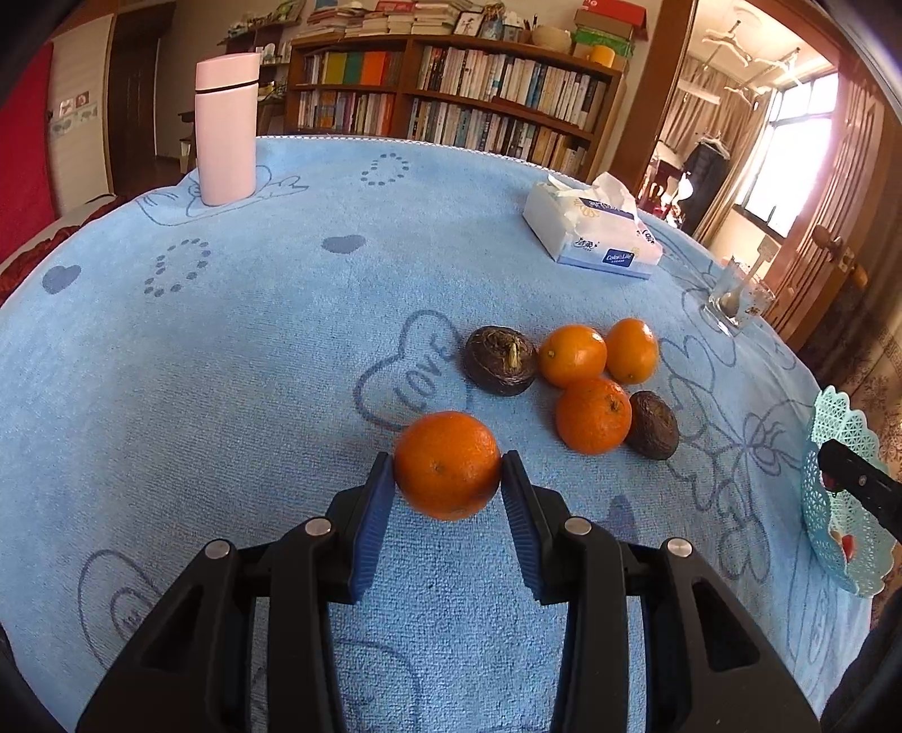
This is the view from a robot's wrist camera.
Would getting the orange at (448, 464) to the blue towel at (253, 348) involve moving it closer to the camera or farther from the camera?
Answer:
farther
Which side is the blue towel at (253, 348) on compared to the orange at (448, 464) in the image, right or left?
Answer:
left
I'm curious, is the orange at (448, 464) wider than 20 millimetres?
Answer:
yes
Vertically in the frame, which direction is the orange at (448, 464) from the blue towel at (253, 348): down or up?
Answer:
down
